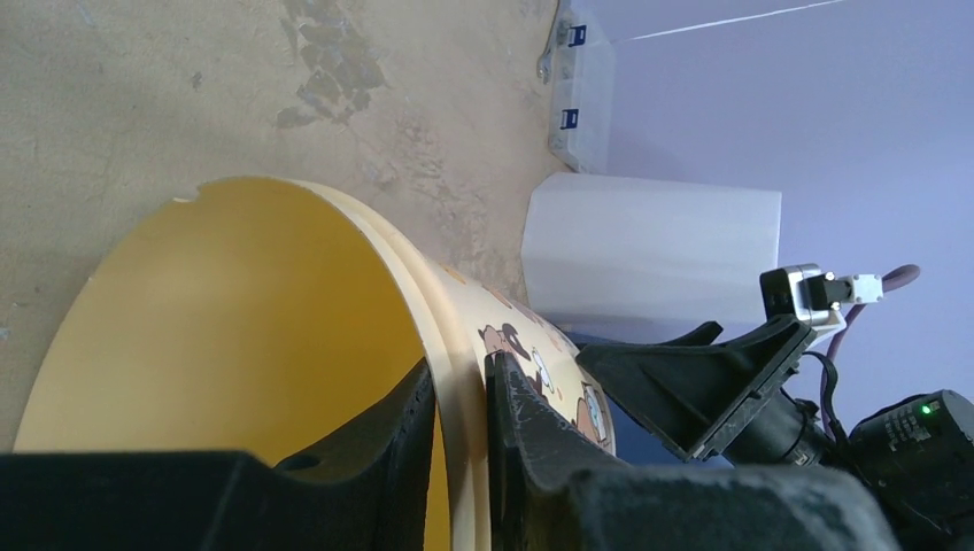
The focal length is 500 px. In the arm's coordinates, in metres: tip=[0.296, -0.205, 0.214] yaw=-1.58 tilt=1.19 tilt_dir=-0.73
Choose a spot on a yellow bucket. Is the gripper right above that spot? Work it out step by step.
Yellow bucket: at (265, 307)
Spot straight below the gripper: (190, 322)
Offset right in the picture ≈ 0.017 m
Offset up in the picture ≈ 0.007 m
Picture right, in the arm's axes = (cos(yaw), sin(yaw)) = (cos(-1.58), sin(-1.58)) = (-0.009, -1.000)
Picture up, in the arm's axes = (-sin(yaw), cos(yaw)) = (1.000, -0.009)
Move = offset right × picture right + offset up × picture up = 0.017 × (-0.009, -1.000) + 0.007 × (1.000, -0.009) = (0.007, -0.017) m
Goal = tip + move = (0.296, -0.205) + (0.007, -0.017) = (0.303, -0.222) m
Length of the move = √(0.007² + (-0.017)²) = 0.018 m
Lined up (within 0.02 m)? 0.018 < 0.02, so yes
